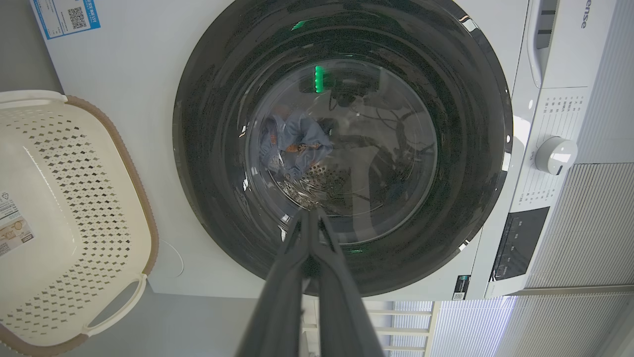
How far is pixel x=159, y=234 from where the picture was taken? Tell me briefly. Approximately 43.8 centimeters.
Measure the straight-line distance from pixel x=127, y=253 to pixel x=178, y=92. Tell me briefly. 27.7 centimeters or so.
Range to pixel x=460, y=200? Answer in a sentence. I'd say 31.9 centimeters.
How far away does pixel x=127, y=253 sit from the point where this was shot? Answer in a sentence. It's roughly 38.1 centimeters from the lens.
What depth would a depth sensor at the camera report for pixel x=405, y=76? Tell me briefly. Roughly 28.9 centimeters.
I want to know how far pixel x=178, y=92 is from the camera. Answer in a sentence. I'd say 29.8 centimeters.
